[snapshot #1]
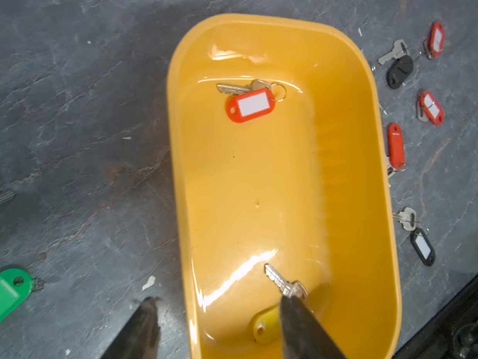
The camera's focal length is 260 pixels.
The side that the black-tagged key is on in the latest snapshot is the right.
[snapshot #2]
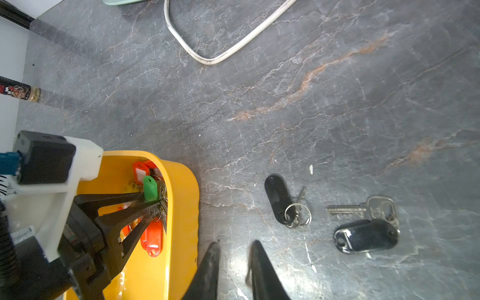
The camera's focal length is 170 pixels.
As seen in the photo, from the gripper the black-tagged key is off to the right.
